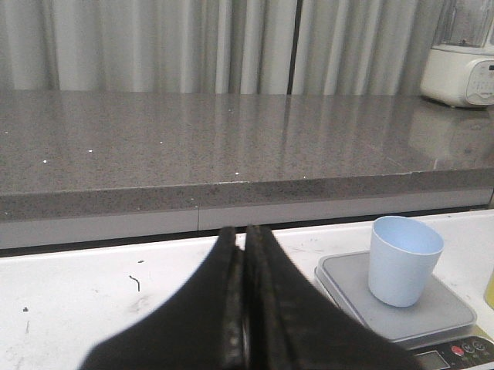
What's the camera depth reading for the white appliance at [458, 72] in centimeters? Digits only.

115

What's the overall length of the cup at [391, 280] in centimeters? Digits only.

10

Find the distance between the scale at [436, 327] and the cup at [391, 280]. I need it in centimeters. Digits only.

7

